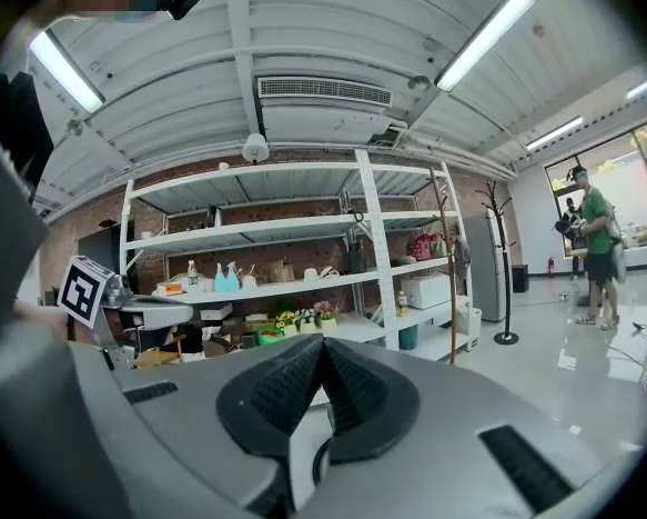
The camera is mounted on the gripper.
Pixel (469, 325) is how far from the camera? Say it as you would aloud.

one hundred thirty centimetres

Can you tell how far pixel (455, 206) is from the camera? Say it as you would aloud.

one hundred thirty-four centimetres

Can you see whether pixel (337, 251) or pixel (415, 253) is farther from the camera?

pixel (337, 251)

